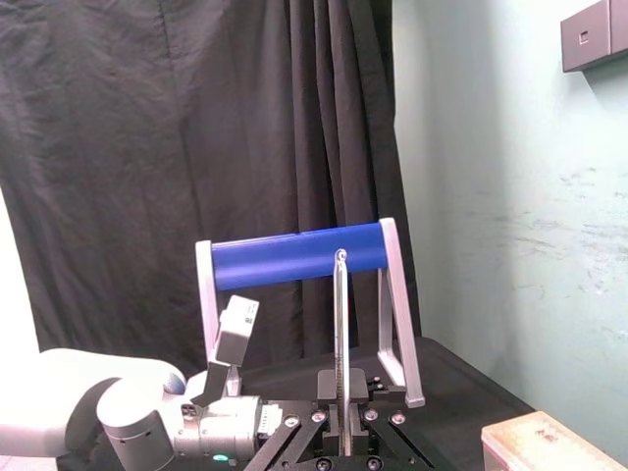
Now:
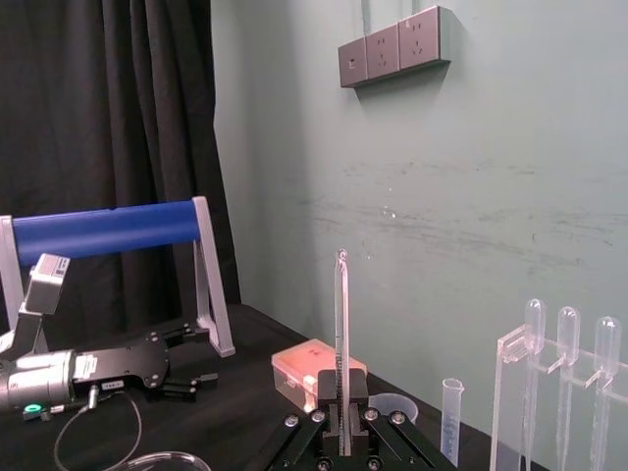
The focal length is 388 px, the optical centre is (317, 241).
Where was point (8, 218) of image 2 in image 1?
[208, 243]
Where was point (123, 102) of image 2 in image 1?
[306, 122]
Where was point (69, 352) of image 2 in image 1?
[255, 399]
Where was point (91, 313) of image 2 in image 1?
[274, 326]
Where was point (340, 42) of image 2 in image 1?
[564, 15]
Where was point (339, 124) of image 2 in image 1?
[555, 120]
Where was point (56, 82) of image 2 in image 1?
[251, 111]
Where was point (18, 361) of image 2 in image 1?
[209, 406]
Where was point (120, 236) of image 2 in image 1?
[305, 263]
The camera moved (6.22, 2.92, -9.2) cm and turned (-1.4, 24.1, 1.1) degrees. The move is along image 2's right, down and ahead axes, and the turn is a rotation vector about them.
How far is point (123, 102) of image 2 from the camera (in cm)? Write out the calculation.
In image 1: (306, 122)
Lens distortion: small
Without the rotation = (306, 122) rotated by (1.4, -24.1, -1.1) degrees = (126, 99)
Disparity in x = 126 - 123 = 3 px, too small to triangulate
Depth ~ 104.2 cm
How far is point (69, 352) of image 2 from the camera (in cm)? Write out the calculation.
In image 1: (255, 399)
Lens distortion: small
Without the rotation = (255, 399) rotated by (1.4, -24.1, -1.1) degrees = (69, 418)
Disparity in y = 418 - 352 = 66 px
Pixels from centre = 418 - 241 = 177 px
Depth = (focal length * move down - pixels from centre * move ahead) / disparity = (388 * 2.92 - 177 * (-9.2)) / 66 = (1132.96 - (-1628.4)) / 66 = 2761.36 / 66 = 41.8 cm
